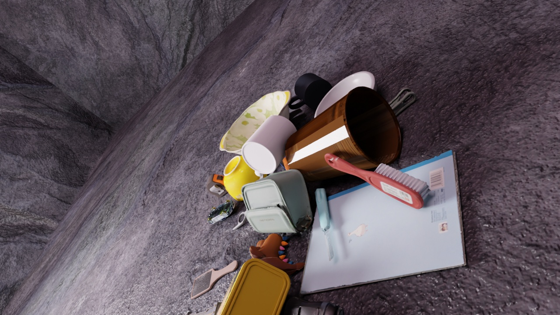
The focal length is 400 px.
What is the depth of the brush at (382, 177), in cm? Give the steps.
Edges: (325, 154), (424, 201)
True size parallel to the image plane ~ 15.9 cm
Size in the image = sqrt((424 - 325)**2 + (201 - 154)**2) = 110 px
Distance from the camera = focal length * true size / size in the image = 400 * 15.9 / 110 = 57.8 cm
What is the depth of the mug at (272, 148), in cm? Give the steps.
Edges: (289, 120), (250, 167)
True size parallel to the image plane ~ 11.9 cm
Size in the image = sqrt((289 - 250)**2 + (167 - 120)**2) = 61 px
Distance from the camera = focal length * true size / size in the image = 400 * 11.9 / 61 = 78.0 cm
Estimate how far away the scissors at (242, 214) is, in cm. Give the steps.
Edges: (261, 172), (233, 230)
True size parallel to the image plane ~ 13.8 cm
Size in the image = sqrt((261 - 233)**2 + (230 - 172)**2) = 64 px
Distance from the camera = focal length * true size / size in the image = 400 * 13.8 / 64 = 86.2 cm
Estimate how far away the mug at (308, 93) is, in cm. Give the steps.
Edges: (294, 88), (331, 88)
True size parallel to the image plane ~ 8.9 cm
Size in the image = 331 - 294 = 37 px
Distance from the camera = focal length * true size / size in the image = 400 * 8.9 / 37 = 96.2 cm
